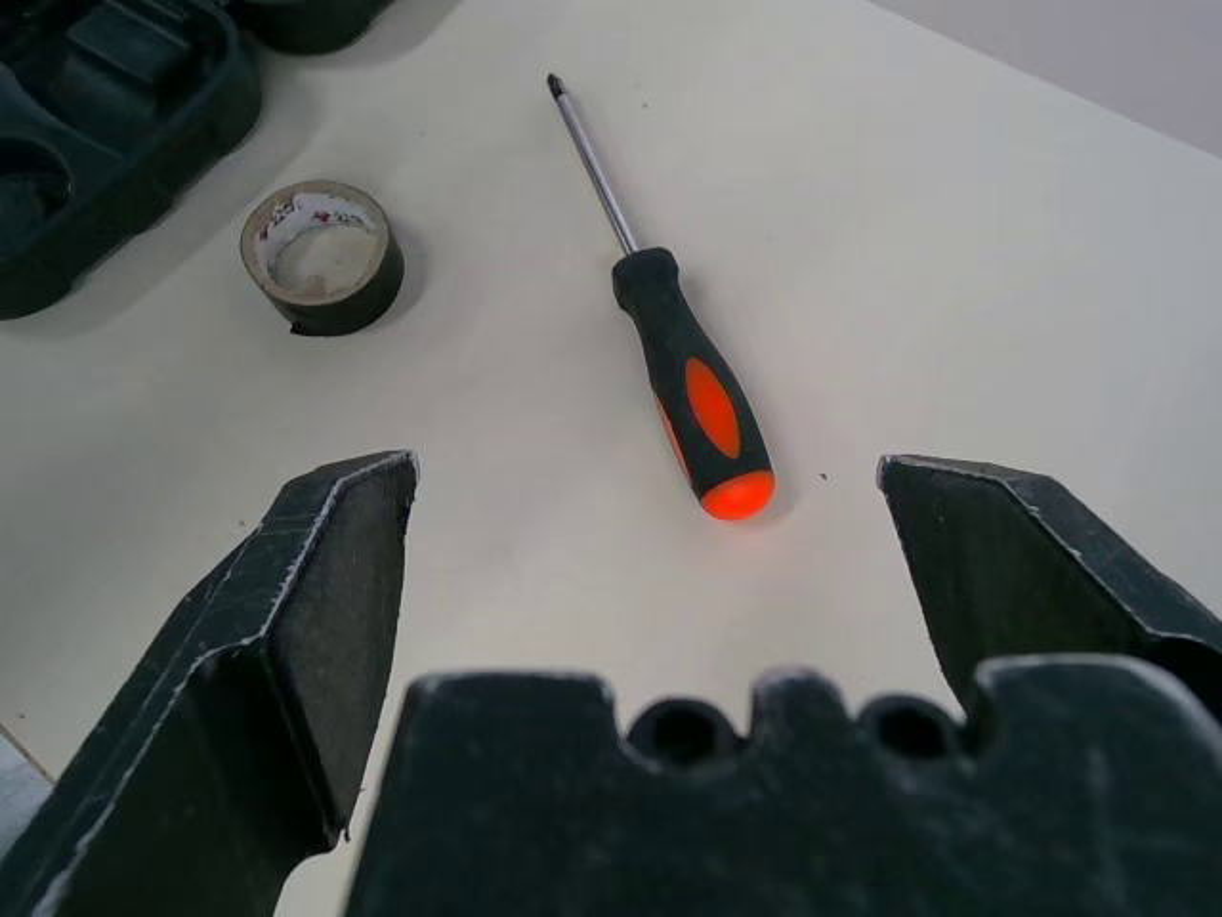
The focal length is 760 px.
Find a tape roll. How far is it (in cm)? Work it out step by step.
Location: (319, 247)
Endpoints: (277, 191), (375, 320)
Size in the image = sqrt((375 - 277)^2 + (320 - 191)^2) = 162 px
Physical size: about 5.8 cm
Depth = focal length * physical size / size in the image = 760 * 5.8 / 162 = 27.2 cm
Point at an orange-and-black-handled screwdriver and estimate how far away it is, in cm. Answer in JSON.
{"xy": [711, 425], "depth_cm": 22.7}
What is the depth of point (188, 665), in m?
0.055
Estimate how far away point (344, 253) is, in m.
0.264
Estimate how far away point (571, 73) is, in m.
0.295
